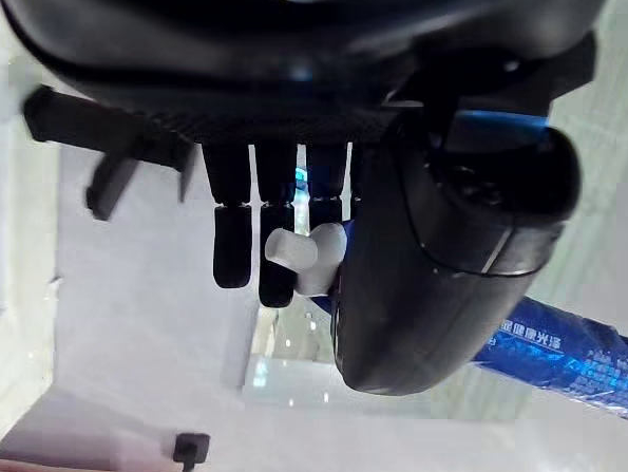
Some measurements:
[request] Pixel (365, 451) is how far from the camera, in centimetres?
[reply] 66.6 cm
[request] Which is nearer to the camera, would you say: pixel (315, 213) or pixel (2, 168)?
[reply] pixel (315, 213)
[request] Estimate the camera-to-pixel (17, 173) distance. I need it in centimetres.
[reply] 36.2 cm
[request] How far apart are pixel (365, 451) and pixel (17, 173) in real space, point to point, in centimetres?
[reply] 74.6 cm
